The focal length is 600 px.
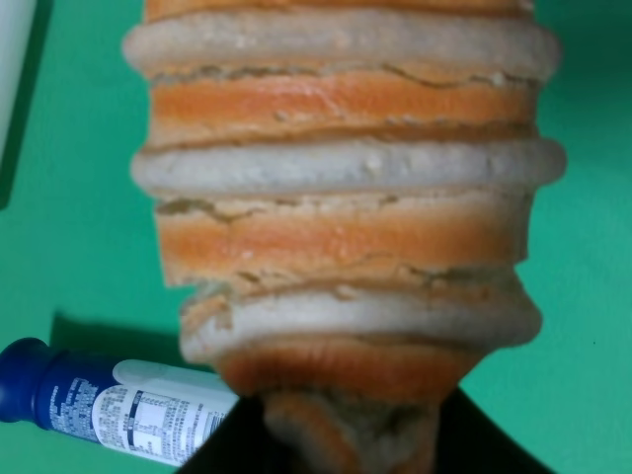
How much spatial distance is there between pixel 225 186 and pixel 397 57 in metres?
0.028

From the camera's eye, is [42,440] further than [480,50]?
Yes

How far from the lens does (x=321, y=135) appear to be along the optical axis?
7.8cm

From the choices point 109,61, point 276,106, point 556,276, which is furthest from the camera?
point 109,61

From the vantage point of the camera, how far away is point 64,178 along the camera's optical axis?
37.3cm

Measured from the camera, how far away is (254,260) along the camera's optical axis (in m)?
0.081

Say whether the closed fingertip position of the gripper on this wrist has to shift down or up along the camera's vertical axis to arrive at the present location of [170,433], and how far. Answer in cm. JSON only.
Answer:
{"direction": "down", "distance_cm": 6.7}

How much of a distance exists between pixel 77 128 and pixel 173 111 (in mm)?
316

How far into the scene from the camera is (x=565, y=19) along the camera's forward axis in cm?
30.3

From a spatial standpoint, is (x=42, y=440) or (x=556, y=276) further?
(x=42, y=440)

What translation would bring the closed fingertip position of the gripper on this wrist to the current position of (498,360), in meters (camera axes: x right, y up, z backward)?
(0.088, -0.032, -0.188)

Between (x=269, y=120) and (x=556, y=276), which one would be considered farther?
(x=556, y=276)

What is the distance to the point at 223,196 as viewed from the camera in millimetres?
81

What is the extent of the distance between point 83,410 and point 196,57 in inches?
11.25

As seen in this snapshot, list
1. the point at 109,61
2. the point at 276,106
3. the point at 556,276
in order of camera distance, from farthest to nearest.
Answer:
the point at 109,61 → the point at 556,276 → the point at 276,106

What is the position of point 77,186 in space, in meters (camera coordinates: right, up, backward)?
(-0.150, 0.034, -0.371)

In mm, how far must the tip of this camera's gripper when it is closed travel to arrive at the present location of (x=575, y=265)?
219

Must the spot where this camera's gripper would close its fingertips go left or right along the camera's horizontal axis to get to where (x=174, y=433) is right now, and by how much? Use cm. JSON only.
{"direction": "left", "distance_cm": 7.8}

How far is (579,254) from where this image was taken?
0.993 feet

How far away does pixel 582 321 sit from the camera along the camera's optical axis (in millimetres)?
303

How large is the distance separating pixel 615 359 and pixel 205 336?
0.272 metres

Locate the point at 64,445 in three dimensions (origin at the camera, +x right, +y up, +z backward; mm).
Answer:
(-159, -127, -374)

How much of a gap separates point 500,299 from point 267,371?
34 mm

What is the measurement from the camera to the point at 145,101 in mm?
357

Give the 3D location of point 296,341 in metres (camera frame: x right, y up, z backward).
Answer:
(-0.003, -0.014, -0.081)

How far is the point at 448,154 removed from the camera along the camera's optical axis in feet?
0.257

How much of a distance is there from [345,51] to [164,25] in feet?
0.084
